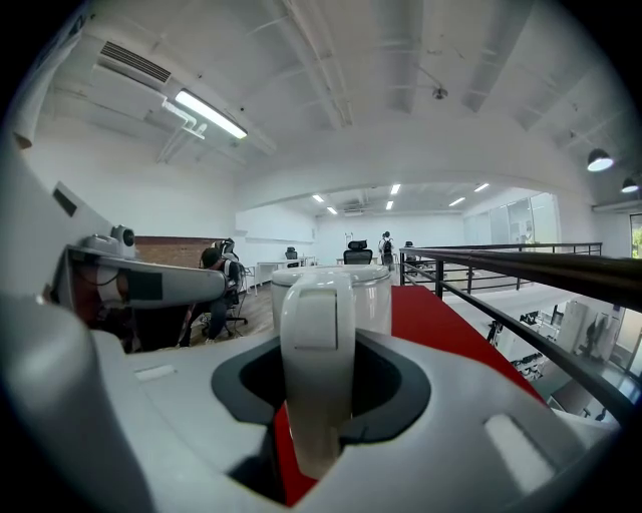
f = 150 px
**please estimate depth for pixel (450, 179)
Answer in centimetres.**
192.6 centimetres

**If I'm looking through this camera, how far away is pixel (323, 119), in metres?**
2.124 metres

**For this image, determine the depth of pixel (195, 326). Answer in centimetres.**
168.5 centimetres

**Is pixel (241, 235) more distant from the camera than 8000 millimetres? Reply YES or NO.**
NO

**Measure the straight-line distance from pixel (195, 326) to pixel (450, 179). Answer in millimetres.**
4623 millimetres

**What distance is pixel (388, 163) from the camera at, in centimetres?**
213.9 centimetres

